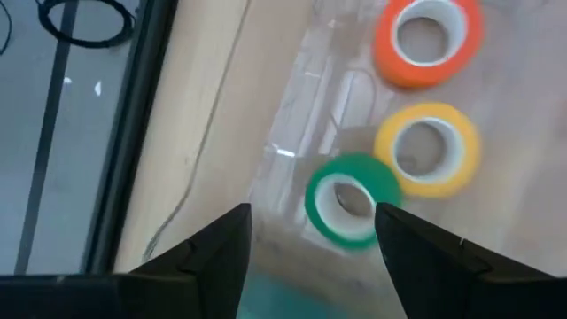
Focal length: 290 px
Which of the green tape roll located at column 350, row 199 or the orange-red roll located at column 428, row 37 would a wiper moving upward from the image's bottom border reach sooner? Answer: The green tape roll
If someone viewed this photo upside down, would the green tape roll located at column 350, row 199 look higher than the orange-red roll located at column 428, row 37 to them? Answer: Yes
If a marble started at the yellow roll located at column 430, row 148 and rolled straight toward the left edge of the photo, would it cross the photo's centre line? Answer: Yes
